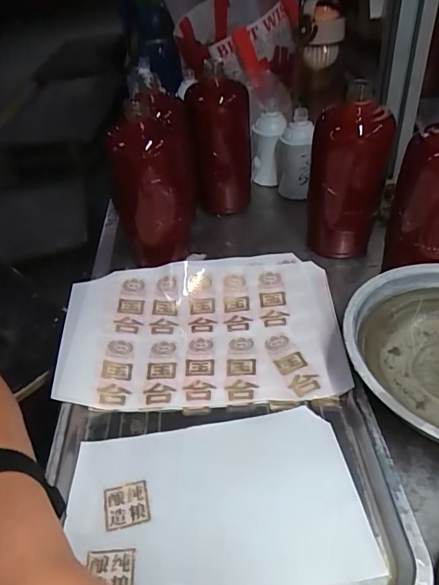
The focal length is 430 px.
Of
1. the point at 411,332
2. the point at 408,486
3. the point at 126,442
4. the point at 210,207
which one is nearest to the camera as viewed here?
the point at 408,486

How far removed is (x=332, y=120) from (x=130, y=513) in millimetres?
439

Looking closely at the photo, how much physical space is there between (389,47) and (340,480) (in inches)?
19.28

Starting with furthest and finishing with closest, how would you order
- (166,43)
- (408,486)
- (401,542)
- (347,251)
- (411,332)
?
1. (166,43)
2. (347,251)
3. (411,332)
4. (408,486)
5. (401,542)

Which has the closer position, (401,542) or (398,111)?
(401,542)

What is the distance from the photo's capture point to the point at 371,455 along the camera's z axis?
1.104ft

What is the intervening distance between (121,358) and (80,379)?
0.049 meters

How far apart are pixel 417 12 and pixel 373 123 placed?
5.71 inches

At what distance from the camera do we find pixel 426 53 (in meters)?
0.511

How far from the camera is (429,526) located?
0.309 meters

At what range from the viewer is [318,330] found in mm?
439

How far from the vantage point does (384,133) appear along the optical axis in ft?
1.545

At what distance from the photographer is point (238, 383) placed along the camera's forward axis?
1.335 feet

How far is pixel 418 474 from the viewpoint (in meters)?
0.338

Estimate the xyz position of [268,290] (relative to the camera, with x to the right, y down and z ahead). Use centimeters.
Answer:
(5.6, -0.2, 49.6)

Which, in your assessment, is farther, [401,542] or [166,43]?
[166,43]

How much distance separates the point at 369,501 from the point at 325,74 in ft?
2.112

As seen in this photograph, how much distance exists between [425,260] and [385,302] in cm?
7.1

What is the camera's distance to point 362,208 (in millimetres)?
520

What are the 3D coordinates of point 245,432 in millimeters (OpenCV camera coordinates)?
(22, 118, 366)

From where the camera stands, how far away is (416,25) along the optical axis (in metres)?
0.494

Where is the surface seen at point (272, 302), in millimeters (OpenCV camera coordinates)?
(59, 11, 482)

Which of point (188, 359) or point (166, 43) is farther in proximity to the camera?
point (166, 43)
